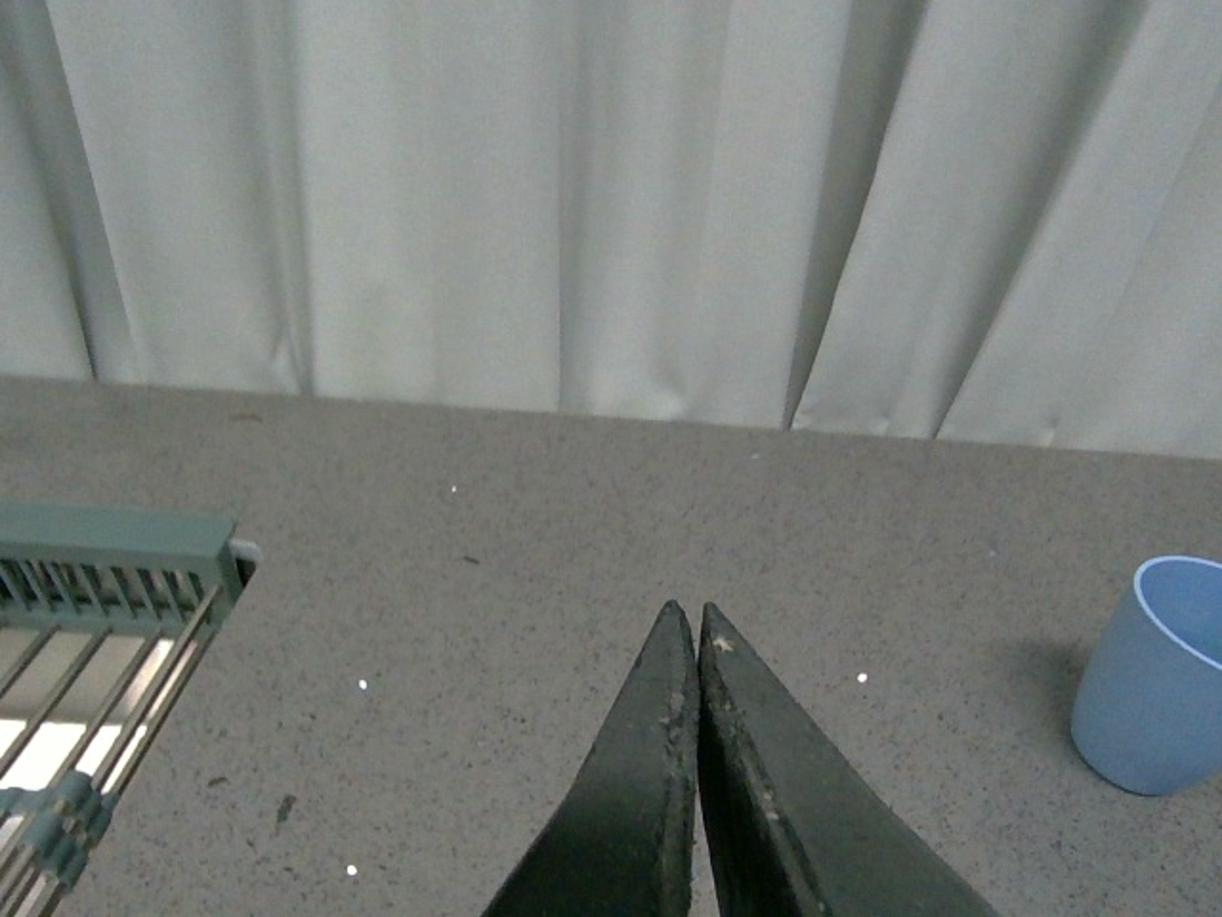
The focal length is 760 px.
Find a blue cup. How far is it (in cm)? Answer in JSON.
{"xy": [1156, 673], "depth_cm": 33.8}
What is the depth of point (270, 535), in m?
0.475
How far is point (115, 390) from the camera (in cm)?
57.6
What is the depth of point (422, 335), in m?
0.614
